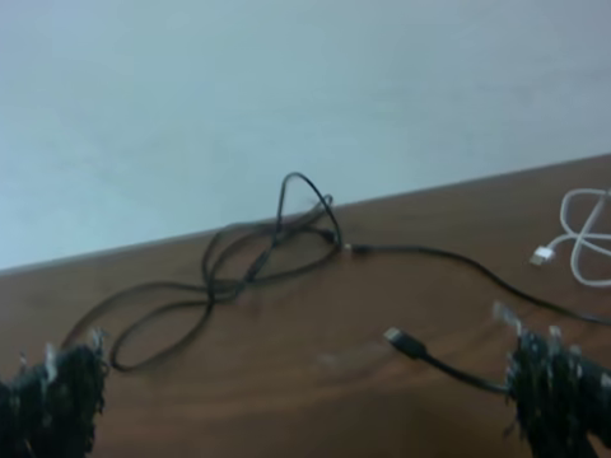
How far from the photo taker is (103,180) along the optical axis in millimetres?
574

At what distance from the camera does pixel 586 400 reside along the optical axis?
7.2 cm

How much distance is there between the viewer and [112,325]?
448 mm

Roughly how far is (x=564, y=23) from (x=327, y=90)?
12.98 inches

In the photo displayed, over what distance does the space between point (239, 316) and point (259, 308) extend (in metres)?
0.021

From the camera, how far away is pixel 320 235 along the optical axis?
55.6 cm

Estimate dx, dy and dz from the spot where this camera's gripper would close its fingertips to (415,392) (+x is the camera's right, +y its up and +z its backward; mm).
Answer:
(86, -89, -219)

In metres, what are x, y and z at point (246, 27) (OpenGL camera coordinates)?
(-0.075, 0.254, -0.514)

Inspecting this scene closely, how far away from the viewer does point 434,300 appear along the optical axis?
404 mm

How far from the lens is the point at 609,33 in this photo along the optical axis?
57.1cm

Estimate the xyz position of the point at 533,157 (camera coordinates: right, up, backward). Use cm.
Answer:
(34.9, 11.0, -63.8)

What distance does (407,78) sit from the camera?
564 mm

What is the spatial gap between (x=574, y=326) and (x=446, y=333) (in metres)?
0.104

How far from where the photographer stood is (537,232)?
486 millimetres

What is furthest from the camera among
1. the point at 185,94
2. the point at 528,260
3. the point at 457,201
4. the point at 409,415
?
the point at 457,201

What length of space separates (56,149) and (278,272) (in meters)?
0.351

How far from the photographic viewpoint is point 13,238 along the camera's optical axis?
59.5cm

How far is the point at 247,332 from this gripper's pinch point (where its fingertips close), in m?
0.321

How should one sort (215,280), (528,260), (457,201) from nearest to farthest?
(528,260) → (215,280) → (457,201)

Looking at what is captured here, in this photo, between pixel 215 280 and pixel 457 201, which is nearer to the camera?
pixel 215 280

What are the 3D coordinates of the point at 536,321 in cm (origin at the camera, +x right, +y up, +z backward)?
(19.9, -8.0, -36.0)

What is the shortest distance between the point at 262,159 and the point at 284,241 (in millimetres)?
123

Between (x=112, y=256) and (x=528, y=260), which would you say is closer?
(x=528, y=260)

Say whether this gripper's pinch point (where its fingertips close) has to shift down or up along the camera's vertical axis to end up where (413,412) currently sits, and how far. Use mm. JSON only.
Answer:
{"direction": "down", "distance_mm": 98}

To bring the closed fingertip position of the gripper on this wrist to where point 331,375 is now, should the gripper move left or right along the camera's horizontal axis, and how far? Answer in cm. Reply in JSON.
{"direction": "right", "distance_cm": 2.4}

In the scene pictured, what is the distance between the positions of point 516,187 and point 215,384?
0.489m
